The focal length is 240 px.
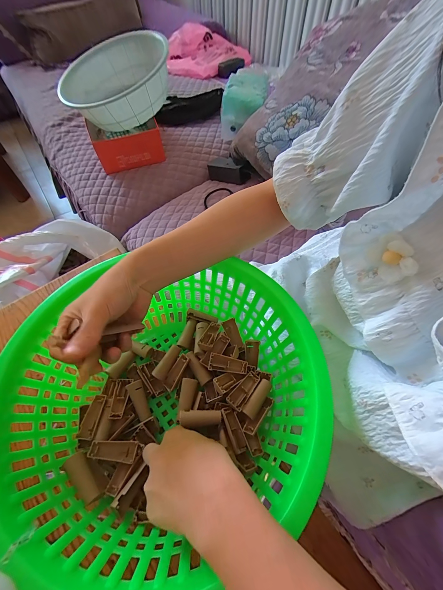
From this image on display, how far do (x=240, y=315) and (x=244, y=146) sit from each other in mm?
555

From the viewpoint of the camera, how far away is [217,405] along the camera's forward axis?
0.989 ft

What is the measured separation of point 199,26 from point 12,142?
55.07 inches

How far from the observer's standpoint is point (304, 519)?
0.18 metres

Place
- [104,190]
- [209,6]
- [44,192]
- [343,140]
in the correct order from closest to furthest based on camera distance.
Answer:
1. [343,140]
2. [104,190]
3. [44,192]
4. [209,6]

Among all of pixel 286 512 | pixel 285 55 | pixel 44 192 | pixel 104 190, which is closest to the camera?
pixel 286 512

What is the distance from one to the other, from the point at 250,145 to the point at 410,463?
0.72 m

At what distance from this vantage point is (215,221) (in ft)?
0.92

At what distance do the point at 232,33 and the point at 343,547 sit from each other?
7.580ft

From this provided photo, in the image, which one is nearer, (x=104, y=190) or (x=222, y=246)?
(x=222, y=246)

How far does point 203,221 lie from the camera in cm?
27.9

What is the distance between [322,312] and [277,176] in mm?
182

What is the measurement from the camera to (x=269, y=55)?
1.27 m

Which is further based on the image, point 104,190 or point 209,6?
point 209,6

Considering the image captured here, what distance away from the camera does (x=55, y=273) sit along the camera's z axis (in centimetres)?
78.6

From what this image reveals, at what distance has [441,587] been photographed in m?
0.24

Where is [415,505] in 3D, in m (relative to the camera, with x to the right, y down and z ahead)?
(0.194, 0.210, 0.238)

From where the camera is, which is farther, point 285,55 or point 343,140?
point 285,55

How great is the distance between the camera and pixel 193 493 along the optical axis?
0.17 m

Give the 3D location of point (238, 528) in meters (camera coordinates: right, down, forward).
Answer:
(0.011, 0.149, 0.152)

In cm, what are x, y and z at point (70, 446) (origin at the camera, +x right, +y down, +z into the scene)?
(-17.5, 17.5, 27.5)

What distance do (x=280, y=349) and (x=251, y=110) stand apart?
2.815ft

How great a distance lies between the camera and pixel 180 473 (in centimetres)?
19.1
